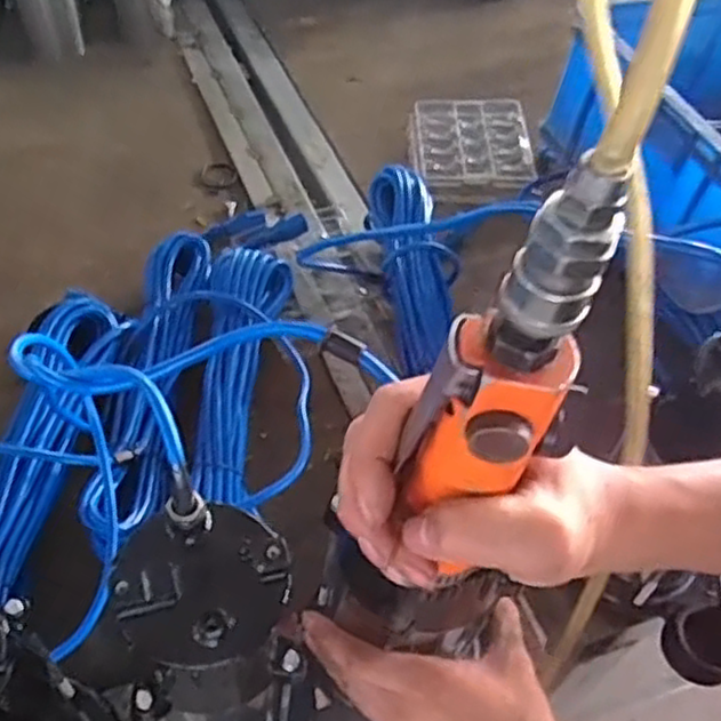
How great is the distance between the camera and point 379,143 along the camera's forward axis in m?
1.042

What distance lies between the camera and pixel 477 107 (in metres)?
1.044

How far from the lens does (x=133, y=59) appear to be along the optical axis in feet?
3.650

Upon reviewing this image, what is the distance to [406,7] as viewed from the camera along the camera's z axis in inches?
49.49

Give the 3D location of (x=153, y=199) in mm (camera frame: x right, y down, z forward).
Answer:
(-238, -184, 912)

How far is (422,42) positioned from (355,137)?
0.807 ft

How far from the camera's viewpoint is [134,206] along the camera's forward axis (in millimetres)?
901

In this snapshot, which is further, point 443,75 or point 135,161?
point 443,75

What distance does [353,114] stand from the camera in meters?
1.060

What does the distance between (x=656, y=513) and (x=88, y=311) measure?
0.531 meters

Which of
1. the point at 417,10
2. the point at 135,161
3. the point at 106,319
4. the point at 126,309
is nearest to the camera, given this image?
the point at 106,319

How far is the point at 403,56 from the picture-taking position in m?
1.159

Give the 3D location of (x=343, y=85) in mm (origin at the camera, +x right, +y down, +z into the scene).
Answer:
(-25, -364, 1086)

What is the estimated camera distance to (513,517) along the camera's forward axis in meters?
0.271

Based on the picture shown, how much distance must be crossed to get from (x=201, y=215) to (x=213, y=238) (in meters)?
0.058

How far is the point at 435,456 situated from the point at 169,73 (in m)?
0.955

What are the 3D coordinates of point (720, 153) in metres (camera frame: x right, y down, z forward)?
(0.300, -0.172, 0.708)

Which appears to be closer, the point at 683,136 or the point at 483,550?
the point at 483,550

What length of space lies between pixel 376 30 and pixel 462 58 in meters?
0.133

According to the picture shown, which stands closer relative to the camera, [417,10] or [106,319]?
[106,319]

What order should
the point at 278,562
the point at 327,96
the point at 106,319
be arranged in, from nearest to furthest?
the point at 278,562 < the point at 106,319 < the point at 327,96

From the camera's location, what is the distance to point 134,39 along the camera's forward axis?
1142mm

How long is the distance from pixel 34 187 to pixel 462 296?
502 mm
